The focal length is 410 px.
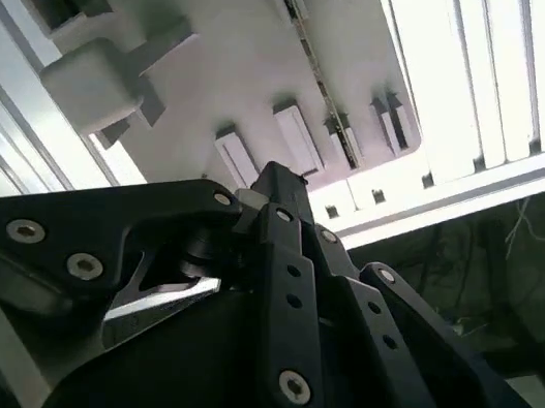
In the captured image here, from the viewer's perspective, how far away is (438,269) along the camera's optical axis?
140.0cm

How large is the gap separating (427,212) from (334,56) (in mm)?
156

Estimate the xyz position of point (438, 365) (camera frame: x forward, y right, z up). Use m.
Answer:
(0.101, 0.041, -0.040)

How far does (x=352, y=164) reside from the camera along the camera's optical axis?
11.64 inches

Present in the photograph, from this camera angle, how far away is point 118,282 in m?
0.073

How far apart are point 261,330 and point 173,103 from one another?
25.0cm

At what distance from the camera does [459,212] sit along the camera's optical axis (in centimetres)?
34.6

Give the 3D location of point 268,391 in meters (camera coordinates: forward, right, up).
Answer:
(0.061, -0.001, -0.028)

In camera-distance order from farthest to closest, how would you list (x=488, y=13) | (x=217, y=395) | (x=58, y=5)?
(x=488, y=13) > (x=58, y=5) > (x=217, y=395)

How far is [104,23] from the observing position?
0.266m

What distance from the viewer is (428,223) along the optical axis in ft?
1.157

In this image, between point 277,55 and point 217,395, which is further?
point 277,55

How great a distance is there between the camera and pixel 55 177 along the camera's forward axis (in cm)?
33.4

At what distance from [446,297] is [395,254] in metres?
0.284

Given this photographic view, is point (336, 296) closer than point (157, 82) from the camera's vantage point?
Yes

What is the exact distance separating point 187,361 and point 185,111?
0.825 feet

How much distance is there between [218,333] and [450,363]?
5.9cm

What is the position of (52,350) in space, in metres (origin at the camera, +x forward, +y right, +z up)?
(0.067, -0.037, -0.025)

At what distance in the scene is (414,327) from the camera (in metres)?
0.109

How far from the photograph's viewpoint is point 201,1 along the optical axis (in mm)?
261

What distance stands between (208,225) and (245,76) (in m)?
0.198

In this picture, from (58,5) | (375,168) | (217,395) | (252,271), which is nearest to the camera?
(217,395)

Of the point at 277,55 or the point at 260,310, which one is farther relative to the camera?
the point at 277,55
